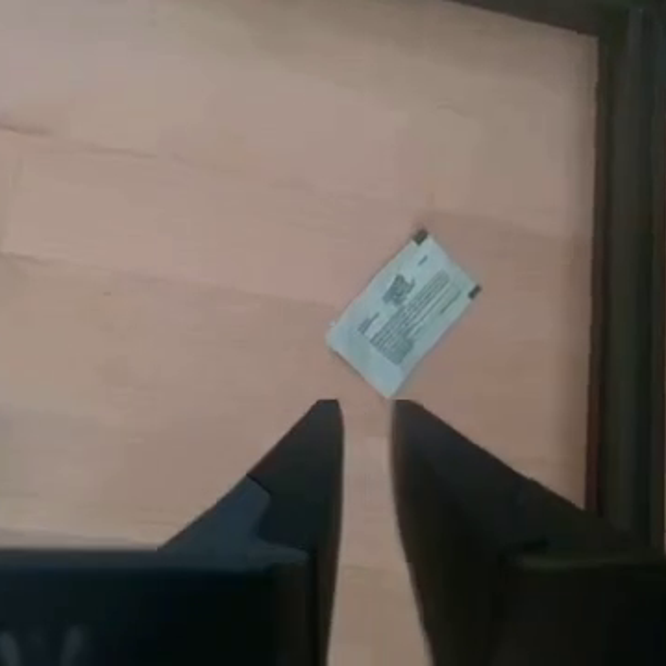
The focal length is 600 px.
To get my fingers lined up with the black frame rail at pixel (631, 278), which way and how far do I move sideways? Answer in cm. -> Best guess: 12.6 centimetres right.
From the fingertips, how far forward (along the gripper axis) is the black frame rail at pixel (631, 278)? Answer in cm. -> Close to 14.4 centimetres.
